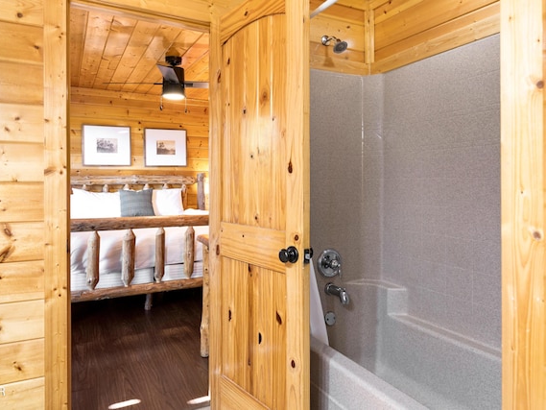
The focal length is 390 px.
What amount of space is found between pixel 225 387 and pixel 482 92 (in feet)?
6.57

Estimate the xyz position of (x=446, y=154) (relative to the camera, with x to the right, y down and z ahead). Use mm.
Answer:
(974, -285, 2175)

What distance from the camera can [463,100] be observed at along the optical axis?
81.5 inches

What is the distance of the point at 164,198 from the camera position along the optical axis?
5.26 metres

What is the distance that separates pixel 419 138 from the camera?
233 centimetres

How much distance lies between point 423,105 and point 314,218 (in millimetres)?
937

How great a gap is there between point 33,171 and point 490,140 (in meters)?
2.18

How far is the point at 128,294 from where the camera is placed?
348 centimetres

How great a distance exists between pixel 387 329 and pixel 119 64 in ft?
12.4

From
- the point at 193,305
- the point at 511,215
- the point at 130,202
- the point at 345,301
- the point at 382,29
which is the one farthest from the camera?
the point at 130,202

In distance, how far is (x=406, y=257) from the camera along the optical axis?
2.42 metres

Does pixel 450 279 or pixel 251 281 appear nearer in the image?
pixel 251 281

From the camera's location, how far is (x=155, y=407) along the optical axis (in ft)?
7.14

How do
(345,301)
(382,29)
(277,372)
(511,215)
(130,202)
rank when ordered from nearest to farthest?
(511,215) → (277,372) → (345,301) → (382,29) → (130,202)

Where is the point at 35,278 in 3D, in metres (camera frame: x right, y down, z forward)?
(-1.06, 0.33, 1.72)

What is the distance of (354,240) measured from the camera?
2.50 m

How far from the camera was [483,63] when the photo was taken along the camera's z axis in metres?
1.96

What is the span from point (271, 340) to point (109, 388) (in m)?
1.36

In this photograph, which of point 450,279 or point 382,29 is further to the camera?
point 382,29

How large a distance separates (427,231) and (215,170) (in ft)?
4.24

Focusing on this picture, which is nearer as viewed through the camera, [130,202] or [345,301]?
[345,301]

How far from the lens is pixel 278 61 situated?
160 centimetres

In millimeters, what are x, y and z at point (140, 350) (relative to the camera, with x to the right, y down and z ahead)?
(-1003, 1104, 2911)
